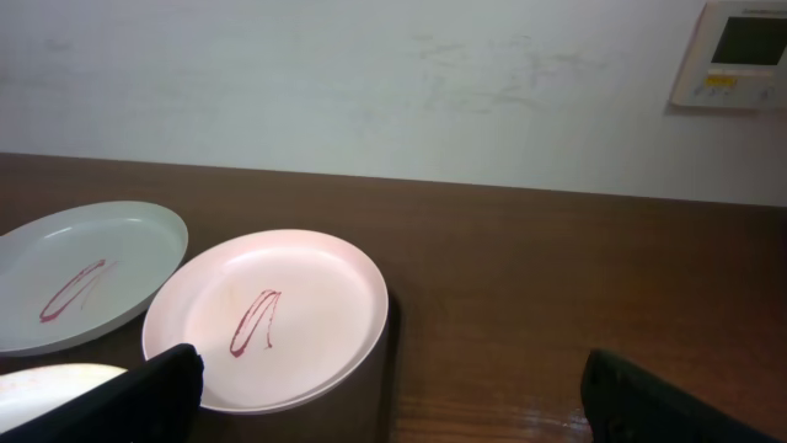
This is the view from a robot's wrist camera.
1. How far does the hand need to go straight ahead to be even with the back white plate located at (92, 265)?
Options: 40 cm | 65 cm | 25 cm | 16 cm
25 cm
2. Quick one: lateral offset from the jaws to the back white plate located at (92, 265)?
Options: 28 cm left | 28 cm right
28 cm left
